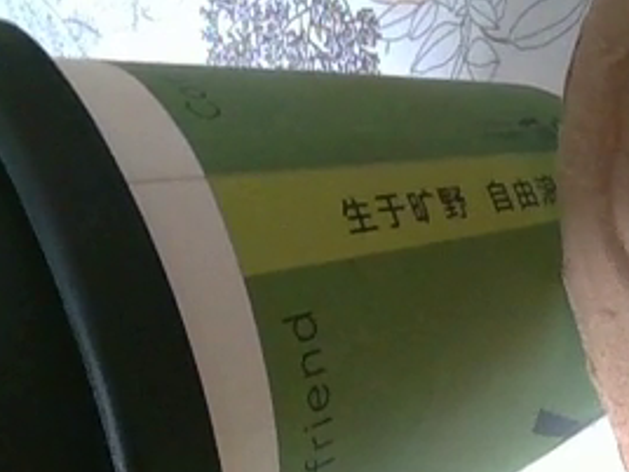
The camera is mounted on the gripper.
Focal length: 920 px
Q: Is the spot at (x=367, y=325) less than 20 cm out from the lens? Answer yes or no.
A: yes
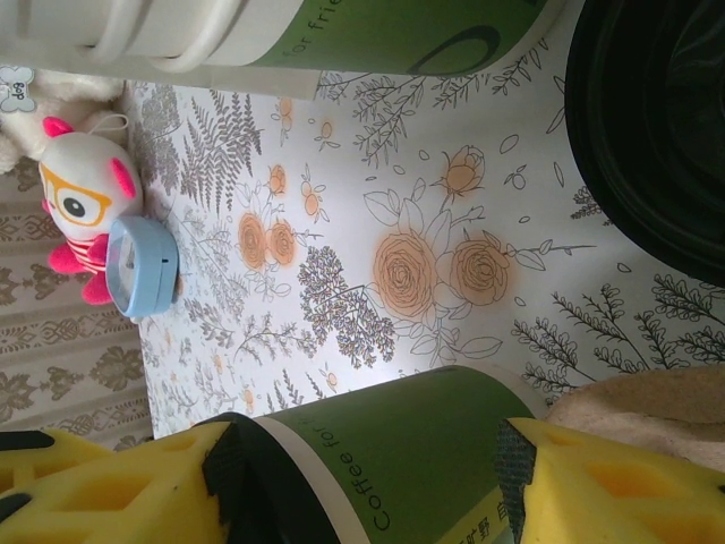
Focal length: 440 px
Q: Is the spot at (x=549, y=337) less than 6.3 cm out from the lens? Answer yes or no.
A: no
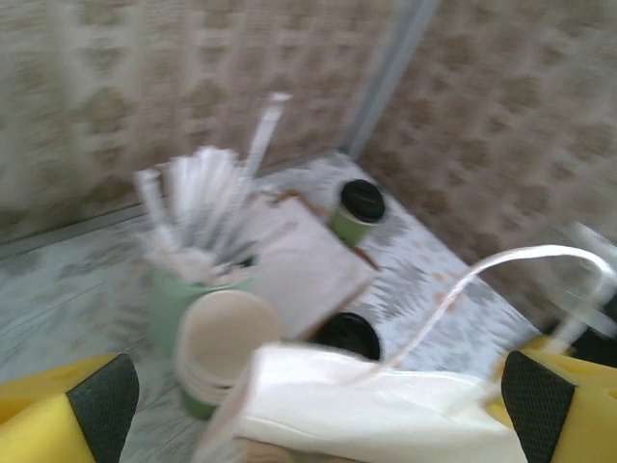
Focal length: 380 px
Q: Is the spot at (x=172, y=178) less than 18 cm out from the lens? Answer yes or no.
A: no
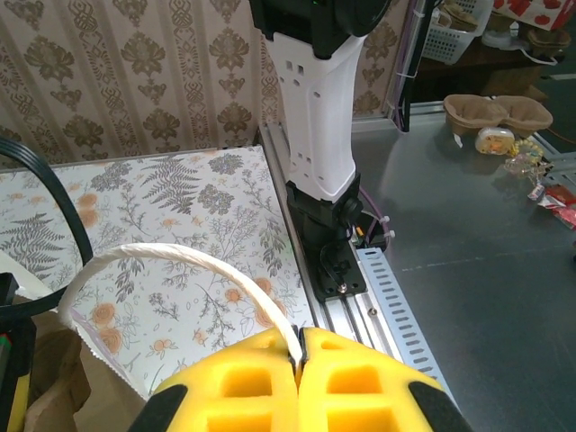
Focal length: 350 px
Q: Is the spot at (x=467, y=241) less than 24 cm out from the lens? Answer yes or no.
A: no
